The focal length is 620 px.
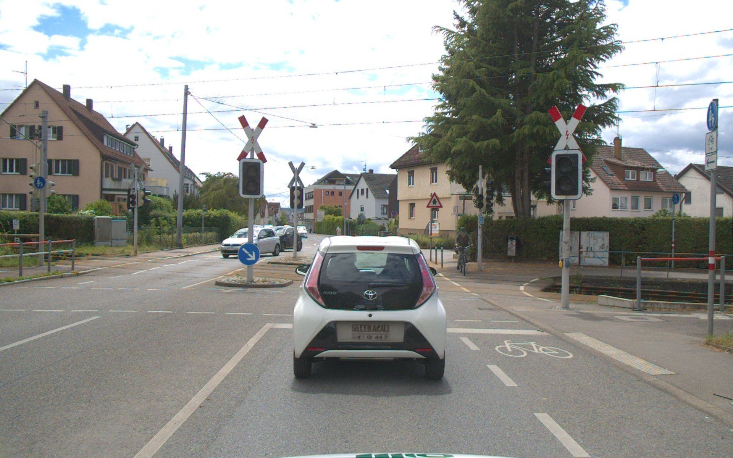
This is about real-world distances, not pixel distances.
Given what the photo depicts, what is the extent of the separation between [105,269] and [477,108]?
606 inches

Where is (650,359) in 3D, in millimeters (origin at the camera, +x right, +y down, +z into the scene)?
(3438, 1584, 7627)

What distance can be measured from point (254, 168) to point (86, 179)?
42257 millimetres

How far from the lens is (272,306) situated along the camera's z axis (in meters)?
12.5

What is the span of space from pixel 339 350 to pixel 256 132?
11.7 m

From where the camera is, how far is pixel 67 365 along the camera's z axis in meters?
6.92

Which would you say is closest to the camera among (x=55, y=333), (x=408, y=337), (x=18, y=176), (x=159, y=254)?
(x=408, y=337)

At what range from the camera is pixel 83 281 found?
17666mm

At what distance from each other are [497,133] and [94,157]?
40.0 metres

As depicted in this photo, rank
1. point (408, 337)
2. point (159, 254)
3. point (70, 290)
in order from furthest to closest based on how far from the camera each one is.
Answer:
point (159, 254) > point (70, 290) > point (408, 337)

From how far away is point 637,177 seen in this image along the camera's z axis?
59859 mm

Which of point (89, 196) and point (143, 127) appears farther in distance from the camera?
point (143, 127)

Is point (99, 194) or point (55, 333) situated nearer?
point (55, 333)

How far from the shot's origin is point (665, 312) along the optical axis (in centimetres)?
1231

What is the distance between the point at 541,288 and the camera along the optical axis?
62.3 feet

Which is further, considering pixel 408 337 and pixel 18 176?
pixel 18 176

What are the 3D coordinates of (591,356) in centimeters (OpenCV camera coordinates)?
(283, 162, 798)

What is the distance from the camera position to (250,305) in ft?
41.4

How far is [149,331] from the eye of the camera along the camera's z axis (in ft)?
30.1

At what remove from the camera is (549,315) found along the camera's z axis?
1184 cm

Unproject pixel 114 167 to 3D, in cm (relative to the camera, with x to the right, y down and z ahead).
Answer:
(-2387, -510, 5697)

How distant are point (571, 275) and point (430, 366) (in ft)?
57.7

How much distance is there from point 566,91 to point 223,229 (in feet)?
115
